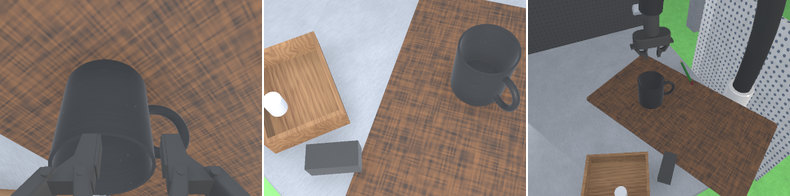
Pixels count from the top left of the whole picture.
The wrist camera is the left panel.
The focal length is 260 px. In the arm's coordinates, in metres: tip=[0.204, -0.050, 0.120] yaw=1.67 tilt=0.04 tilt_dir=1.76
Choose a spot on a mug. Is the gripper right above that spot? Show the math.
Mug: at (111, 112)
Where the gripper would land: (125, 32)
Gap right in the image ≈ -0.013 m
Gap up in the image ≈ -0.028 m
Image right, in the arm's axes = (cos(yaw), sin(yaw)) = (cos(1.67), sin(1.67)) = (-0.099, 0.995)
Image up, in the arm's axes = (-sin(yaw), cos(yaw)) = (-0.995, -0.099)
Move = gap right · image right + gap up · image up = -0.013 · (-0.099, 0.995) + (-0.028) · (-0.995, -0.099) = (0.029, -0.010) m
Goal = tip + move = (0.204, -0.050) + (0.029, -0.010) = (0.233, -0.060) m
Distance to move = √(0.029² + (-0.010)²) = 0.031 m
Lined up (within 0.02 m)? 0.031 ≥ 0.02, so no
